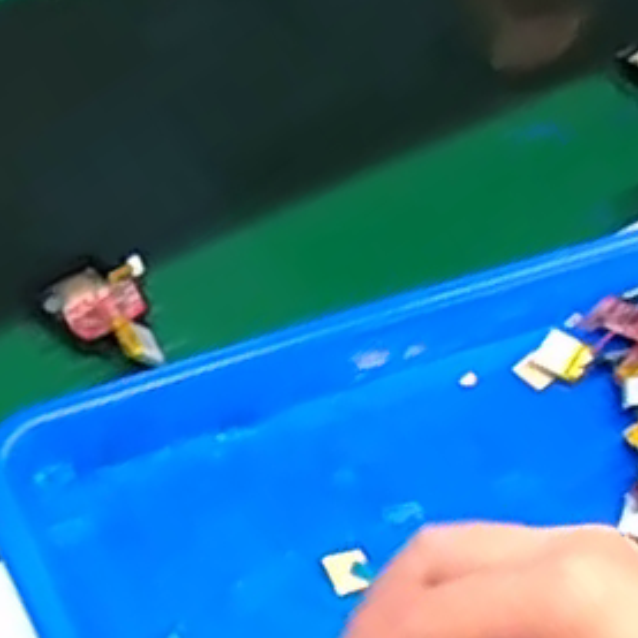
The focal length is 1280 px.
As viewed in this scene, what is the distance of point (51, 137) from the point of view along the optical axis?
0.74 metres

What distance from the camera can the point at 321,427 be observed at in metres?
0.49

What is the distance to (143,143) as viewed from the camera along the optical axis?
782mm

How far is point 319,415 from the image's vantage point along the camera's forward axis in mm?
491

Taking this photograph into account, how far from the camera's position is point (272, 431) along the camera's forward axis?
481mm

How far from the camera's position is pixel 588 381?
20.35 inches

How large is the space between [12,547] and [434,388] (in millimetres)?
180

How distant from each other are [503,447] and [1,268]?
1.081 feet

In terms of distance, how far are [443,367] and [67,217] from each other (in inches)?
11.59

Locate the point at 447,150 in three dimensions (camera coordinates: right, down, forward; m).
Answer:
(0.073, -0.093, 0.724)

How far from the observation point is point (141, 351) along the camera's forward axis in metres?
0.51

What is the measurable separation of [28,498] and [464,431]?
0.560ft

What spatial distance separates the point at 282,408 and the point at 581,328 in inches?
5.41

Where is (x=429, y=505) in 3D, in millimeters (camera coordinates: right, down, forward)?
(41, 70, 474)

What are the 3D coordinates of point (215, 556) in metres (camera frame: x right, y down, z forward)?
(-0.036, 0.083, 0.444)

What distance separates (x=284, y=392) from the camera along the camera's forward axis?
0.49 m

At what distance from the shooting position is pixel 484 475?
49.1 cm
